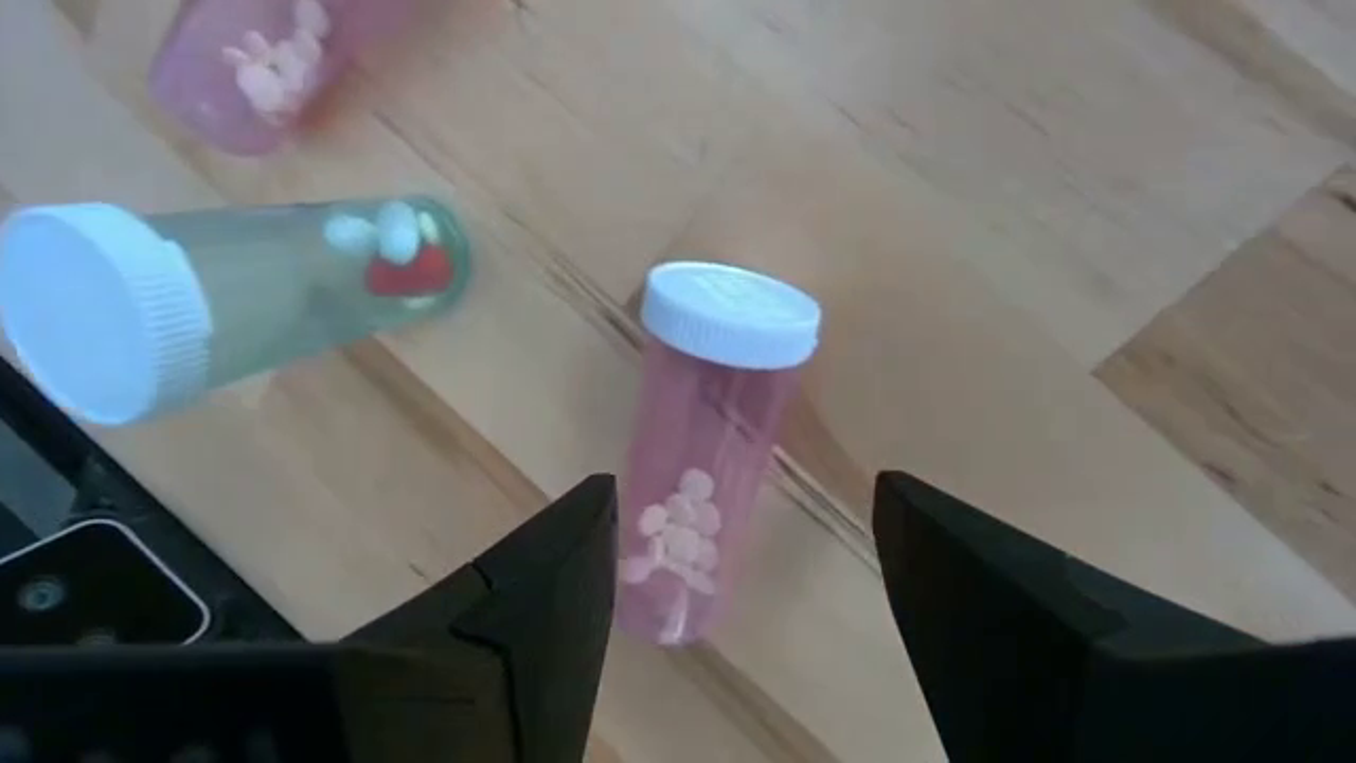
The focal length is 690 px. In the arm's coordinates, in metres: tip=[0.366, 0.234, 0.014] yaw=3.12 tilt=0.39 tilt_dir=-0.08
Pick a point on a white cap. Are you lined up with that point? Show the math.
White cap: at (106, 316)
Spot straight below the gripper: (782, 461)
Gap right in the image ≈ -0.064 m
Gap up in the image ≈ 0.035 m
Image right, in the arm's axes = (cos(yaw), sin(yaw)) = (cos(3.12), sin(3.12)) = (-1.000, 0.022)
Image up, in the arm's axes = (-sin(yaw), cos(yaw)) = (-0.022, -1.000)
Move = gap right × image right + gap up × image up = -0.064 × (-1.000, 0.022) + 0.035 × (-0.022, -1.000) = (0.063, -0.036) m
New position = tip + move = (0.366, 0.234) + (0.063, -0.036) = (0.429, 0.198) m
Distance to move = √(0.063² + (-0.036)²) = 0.073 m
Lined up (within 0.02 m)? 0.073 ≥ 0.02, so no
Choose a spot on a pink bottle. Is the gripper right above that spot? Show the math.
Pink bottle: at (732, 321)
Spot straight below the gripper: (782, 461)
Gap right in the image ≈ -0.002 m
Gap up in the image ≈ 0.031 m
Image right, in the arm's axes = (cos(yaw), sin(yaw)) = (cos(3.12), sin(3.12)) = (-1.000, 0.022)
Image up, in the arm's axes = (-sin(yaw), cos(yaw)) = (-0.022, -1.000)
Move = gap right × image right + gap up × image up = -0.002 × (-1.000, 0.022) + 0.031 × (-0.022, -1.000) = (0.001, -0.031) m
New position = tip + move = (0.366, 0.234) + (0.001, -0.031) = (0.367, 0.203) m
Distance to move = √(0.001² + (-0.031)²) = 0.031 m
Lined up (within 0.02 m)? 0.031 ≥ 0.02, so no
